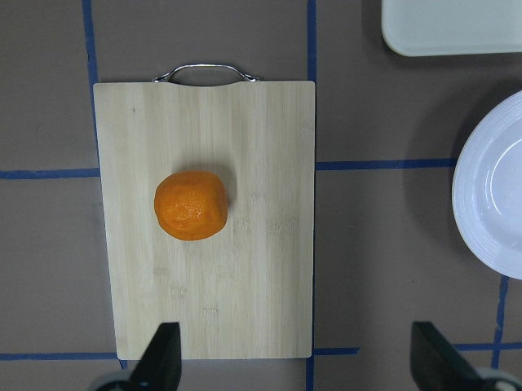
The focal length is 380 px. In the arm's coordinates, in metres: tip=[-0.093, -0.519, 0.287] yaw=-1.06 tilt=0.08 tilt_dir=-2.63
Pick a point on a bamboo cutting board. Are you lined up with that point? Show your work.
Bamboo cutting board: at (261, 269)
Going straight down, the gripper lands at: (274, 202)
Offset right in the image ≈ -0.016 m
Offset up in the image ≈ -0.080 m
Image right, in the arm's axes = (cos(yaw), sin(yaw)) = (cos(-1.06), sin(-1.06)) = (0.489, -0.872)
Image up, in the arm's axes = (-sin(yaw), cos(yaw)) = (0.872, 0.489)
Move = offset right × image right + offset up × image up = -0.016 × (0.489, -0.872) + (-0.080) × (0.872, 0.489) = (-0.078, -0.025) m
Goal = tip + move = (-0.093, -0.519) + (-0.078, -0.025) = (-0.171, -0.544) m
Length of the move = √((-0.078)² + (-0.025)²) = 0.082 m
Lined up (within 0.02 m)? 0.082 ≥ 0.02, so no
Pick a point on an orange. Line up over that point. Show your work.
Orange: at (192, 205)
Going straight down, the gripper lands at: (274, 202)
Offset right in the image ≈ -0.080 m
Offset up in the image ≈ 0.012 m
Image right, in the arm's axes = (cos(yaw), sin(yaw)) = (cos(-1.06), sin(-1.06)) = (0.489, -0.872)
Image up, in the arm's axes = (-sin(yaw), cos(yaw)) = (0.872, 0.489)
Move = offset right × image right + offset up × image up = -0.080 × (0.489, -0.872) + 0.012 × (0.872, 0.489) = (-0.029, 0.076) m
Goal = tip + move = (-0.093, -0.519) + (-0.029, 0.076) = (-0.122, -0.443) m
Length of the move = √((-0.029)² + 0.076²) = 0.081 m
Lined up before moving (within 0.02 m)? 0.081 ≥ 0.02, so no
